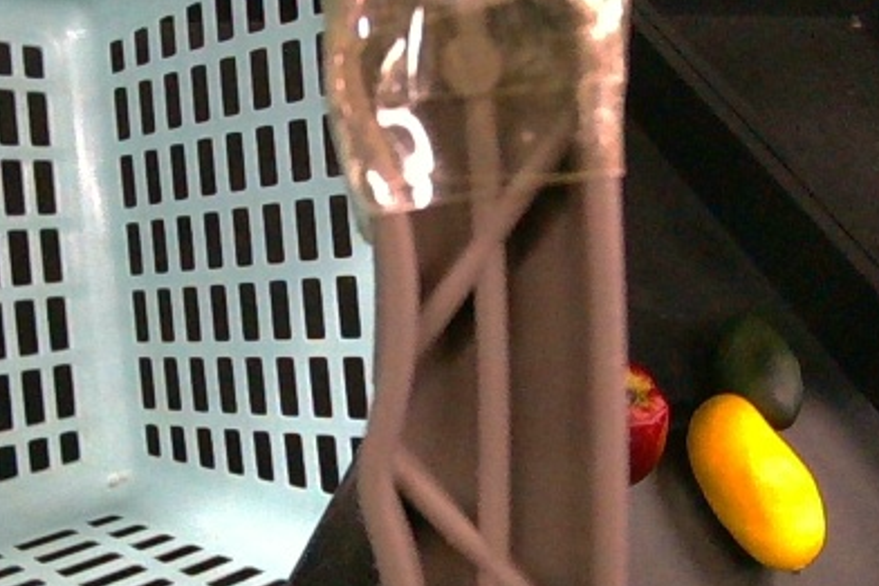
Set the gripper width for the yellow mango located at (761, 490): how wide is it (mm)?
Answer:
From the image, the width of the yellow mango located at (761, 490) is estimated at 68 mm.
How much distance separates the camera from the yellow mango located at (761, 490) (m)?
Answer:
The yellow mango located at (761, 490) has a depth from the camera of 0.595 m.
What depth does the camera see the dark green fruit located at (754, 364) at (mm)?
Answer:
Along the camera's viewing axis, the dark green fruit located at (754, 364) is 673 mm out.
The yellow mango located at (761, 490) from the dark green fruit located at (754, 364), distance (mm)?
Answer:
The distance from the yellow mango located at (761, 490) to the dark green fruit located at (754, 364) is 115 mm.
